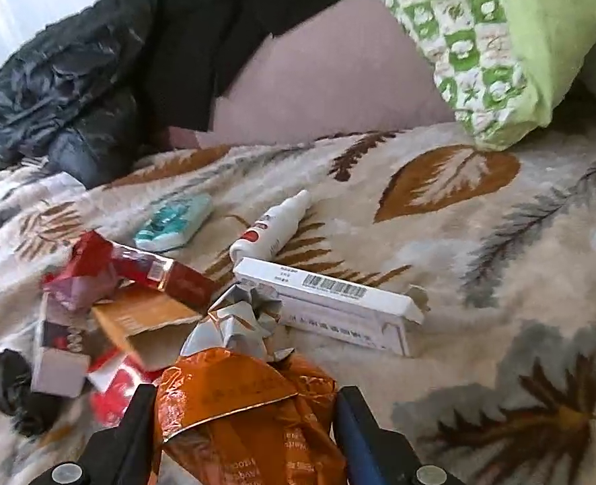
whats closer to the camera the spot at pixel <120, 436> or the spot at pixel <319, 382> The closer one is the spot at pixel <120, 436>.
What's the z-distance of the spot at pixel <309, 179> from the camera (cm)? Its depth is about 42.4 centimeters.
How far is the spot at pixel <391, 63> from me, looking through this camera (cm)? 47.4 centimeters.
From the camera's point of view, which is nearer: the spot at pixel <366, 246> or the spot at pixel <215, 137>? Pretty sure it's the spot at pixel <366, 246>.
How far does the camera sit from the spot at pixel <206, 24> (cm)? It's about 51.6 centimeters away.
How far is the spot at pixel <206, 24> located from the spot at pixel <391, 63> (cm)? Looks like 25.8 centimeters.
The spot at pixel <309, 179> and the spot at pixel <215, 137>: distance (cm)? That's roughly 20.0 centimeters.
